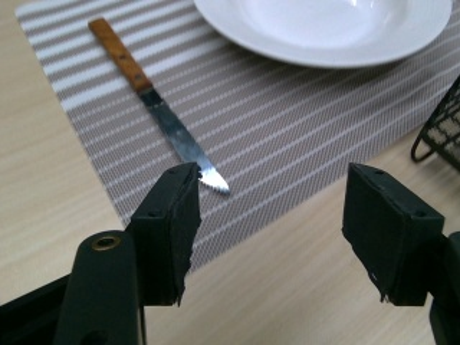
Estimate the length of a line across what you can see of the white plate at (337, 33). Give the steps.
True size ≈ 15.4 cm
Edges: (222, 33), (439, 33)
Size in the image = 439 − 222 = 217 px
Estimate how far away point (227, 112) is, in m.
0.227
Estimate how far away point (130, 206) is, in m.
0.189
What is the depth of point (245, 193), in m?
0.194
